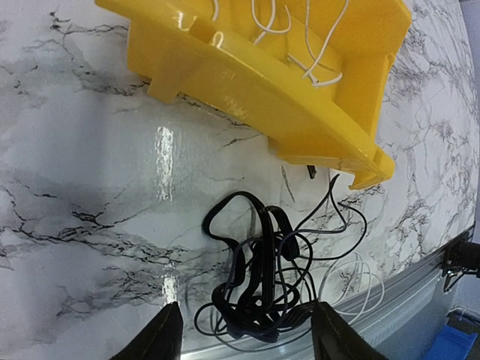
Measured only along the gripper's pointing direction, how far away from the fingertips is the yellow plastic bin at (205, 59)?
2.2 cm forward.
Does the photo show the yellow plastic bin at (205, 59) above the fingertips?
Yes.
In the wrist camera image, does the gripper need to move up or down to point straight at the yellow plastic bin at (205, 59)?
The gripper should go up.
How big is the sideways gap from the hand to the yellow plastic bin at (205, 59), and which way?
About 1.3 cm left, I think.
